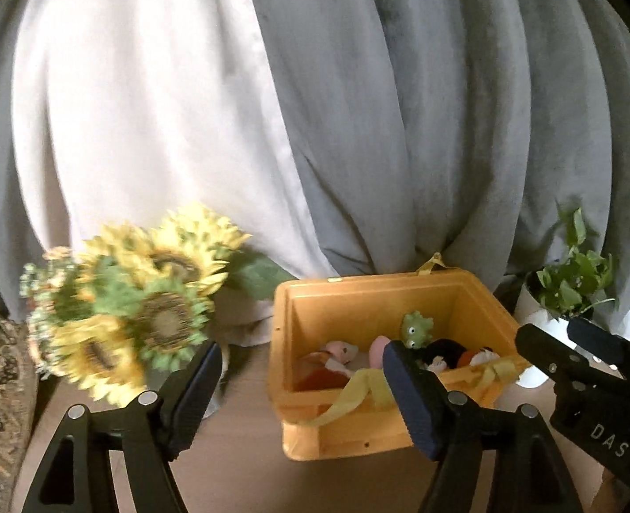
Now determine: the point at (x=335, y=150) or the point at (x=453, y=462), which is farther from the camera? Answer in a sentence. I'd go with the point at (x=335, y=150).
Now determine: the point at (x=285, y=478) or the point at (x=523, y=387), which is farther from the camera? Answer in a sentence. I'd go with the point at (x=523, y=387).
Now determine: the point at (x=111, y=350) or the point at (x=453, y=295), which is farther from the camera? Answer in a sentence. I'd go with the point at (x=453, y=295).
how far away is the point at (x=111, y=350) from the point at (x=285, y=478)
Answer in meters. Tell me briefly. Around 0.239 metres, point to point.
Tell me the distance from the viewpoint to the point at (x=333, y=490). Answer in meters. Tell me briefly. Somewhere near 0.219 metres.
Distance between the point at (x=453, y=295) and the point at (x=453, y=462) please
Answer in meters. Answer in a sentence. I'd say 0.371 metres.
